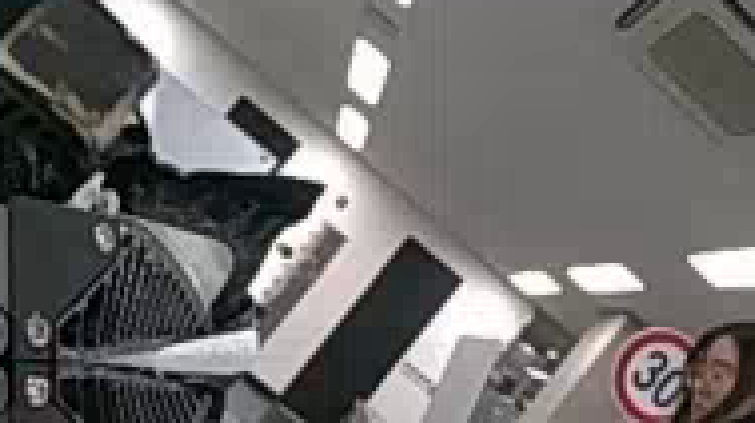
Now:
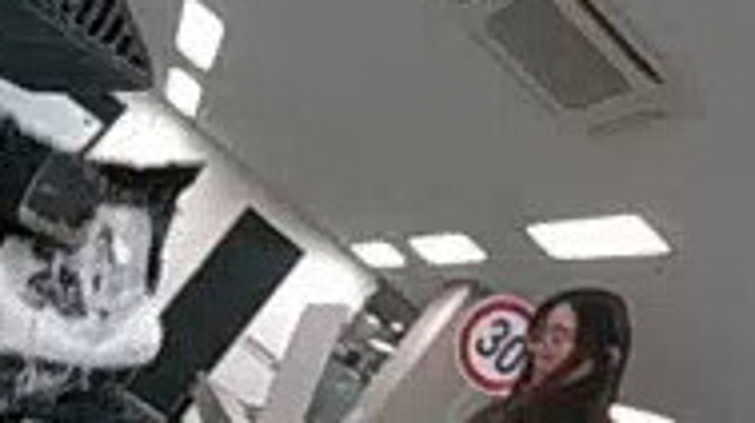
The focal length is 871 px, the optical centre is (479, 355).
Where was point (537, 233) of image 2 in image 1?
[698, 262]
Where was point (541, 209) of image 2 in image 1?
[702, 240]
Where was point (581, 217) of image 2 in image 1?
[746, 246]
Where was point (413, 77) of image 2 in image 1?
[572, 107]
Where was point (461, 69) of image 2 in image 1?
[621, 97]
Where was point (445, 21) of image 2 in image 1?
[607, 52]
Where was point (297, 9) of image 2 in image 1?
[459, 44]
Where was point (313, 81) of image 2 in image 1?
[473, 114]
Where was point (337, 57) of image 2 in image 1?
[497, 89]
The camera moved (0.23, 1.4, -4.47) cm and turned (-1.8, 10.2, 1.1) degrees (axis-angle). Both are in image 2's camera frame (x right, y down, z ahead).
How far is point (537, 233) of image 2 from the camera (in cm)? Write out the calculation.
Match in image 1: (698, 262)
Lens distortion: small
With the camera's turn undone = (698, 262) rotated by (1.8, -10.2, -1.1) degrees = (537, 235)
Parallax in y = 235 − 233 = 2 px, too small to triangulate
Estimated depth ≈ 506.0 cm
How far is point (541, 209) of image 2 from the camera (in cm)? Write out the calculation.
Match in image 1: (702, 240)
Lens distortion: small
With the camera's turn undone = (702, 240) rotated by (1.8, -10.2, -1.1) degrees = (541, 213)
Parallax in y = 213 − 209 = 4 px, too small to triangulate
Estimated depth ≈ 476.2 cm
